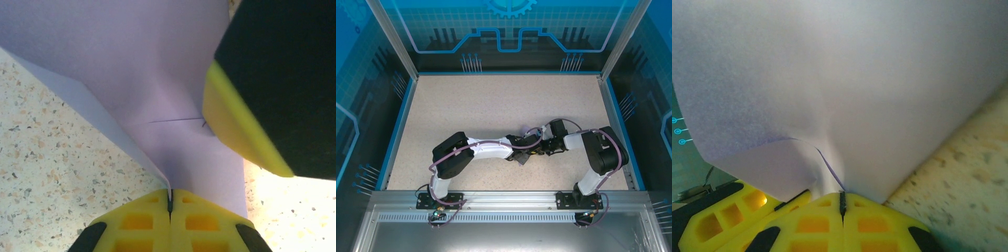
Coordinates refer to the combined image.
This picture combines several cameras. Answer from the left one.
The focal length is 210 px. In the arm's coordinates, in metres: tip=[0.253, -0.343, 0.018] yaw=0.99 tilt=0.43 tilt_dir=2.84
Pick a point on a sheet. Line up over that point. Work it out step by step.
Sheet: at (158, 73)
Going straight down, the gripper lands at: (172, 195)
Offset right in the image: about -0.007 m
Offset up in the image: about 0.059 m
Image right, in the arm's axes = (cos(yaw), sin(yaw)) = (cos(0.99), sin(0.99)) = (0.549, 0.836)
Image up, in the arm's axes = (-sin(yaw), cos(yaw)) = (-0.836, 0.549)
Move = offset right * image right + offset up * image up = -0.007 * (0.549, 0.836) + 0.059 * (-0.836, 0.549) = (-0.053, 0.027) m
New position = tip + move = (0.253, -0.343) + (-0.053, 0.027) = (0.200, -0.316) m
Distance to move = sqrt((-0.053)^2 + 0.027^2) = 0.059 m
Lined up to begin with (within 0.02 m)? 0.059 >= 0.02, so no
